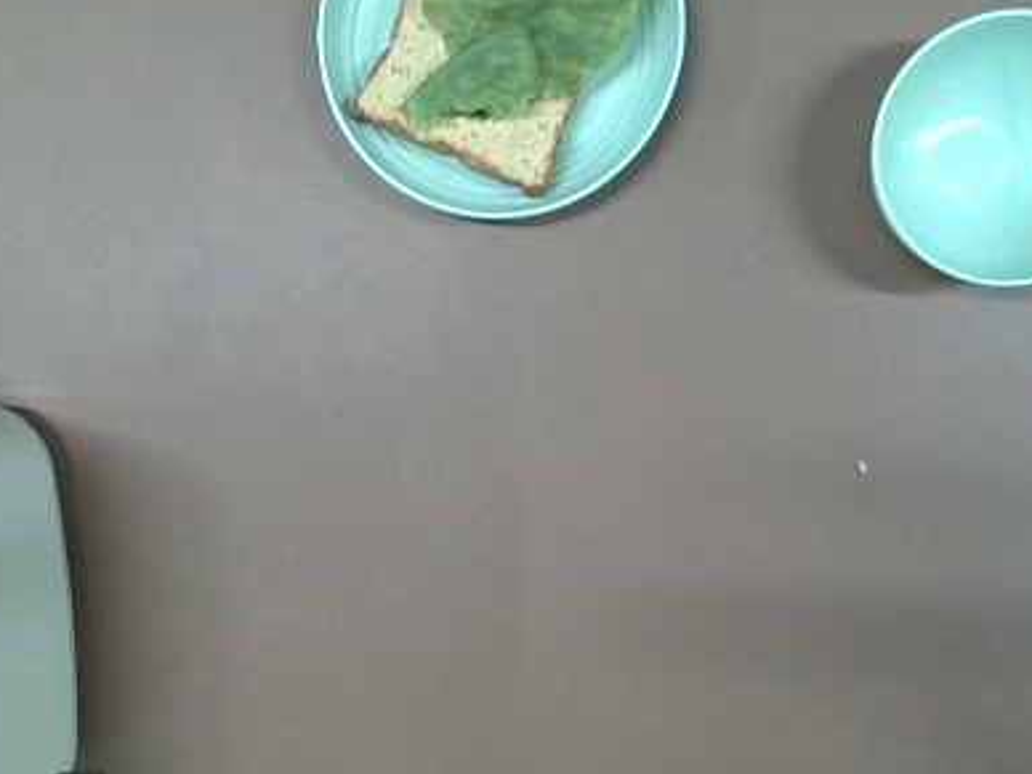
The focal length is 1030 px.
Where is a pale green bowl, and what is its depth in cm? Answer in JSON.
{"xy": [1017, 126], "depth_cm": 54.0}
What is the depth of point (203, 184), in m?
0.599
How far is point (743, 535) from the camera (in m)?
0.590
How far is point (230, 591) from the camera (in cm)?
62.1
